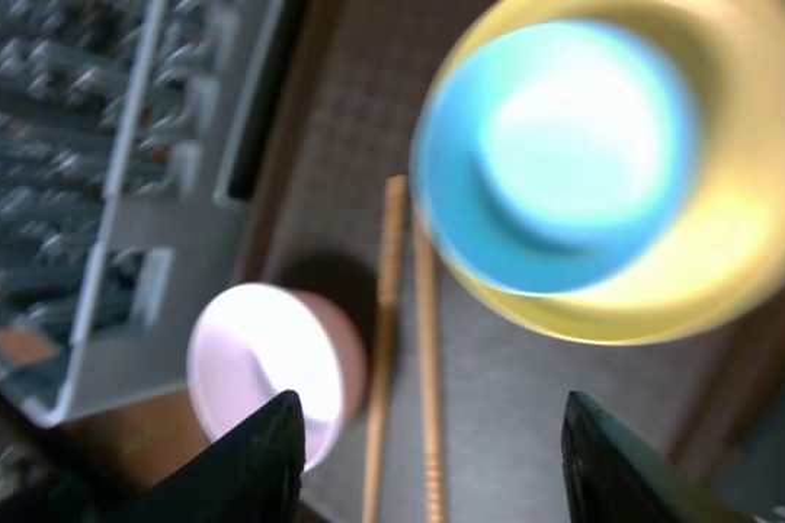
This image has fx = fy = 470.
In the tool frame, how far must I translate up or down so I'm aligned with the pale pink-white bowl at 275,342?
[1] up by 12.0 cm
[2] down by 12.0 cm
2
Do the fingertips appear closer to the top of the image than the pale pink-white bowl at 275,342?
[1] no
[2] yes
1
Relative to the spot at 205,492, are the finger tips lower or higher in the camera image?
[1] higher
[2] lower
1
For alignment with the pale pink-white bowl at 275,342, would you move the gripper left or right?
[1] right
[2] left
2
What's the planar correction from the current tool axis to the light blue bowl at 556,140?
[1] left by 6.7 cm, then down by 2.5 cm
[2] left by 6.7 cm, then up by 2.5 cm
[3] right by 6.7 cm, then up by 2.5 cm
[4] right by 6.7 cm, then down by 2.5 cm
3
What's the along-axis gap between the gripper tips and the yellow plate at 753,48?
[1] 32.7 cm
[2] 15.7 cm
2
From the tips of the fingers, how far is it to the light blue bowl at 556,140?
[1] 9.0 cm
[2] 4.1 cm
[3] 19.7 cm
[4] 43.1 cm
3
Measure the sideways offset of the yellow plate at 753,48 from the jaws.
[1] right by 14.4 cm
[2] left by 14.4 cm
1
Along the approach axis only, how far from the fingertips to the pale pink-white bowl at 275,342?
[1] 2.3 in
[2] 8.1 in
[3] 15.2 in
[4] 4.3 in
2
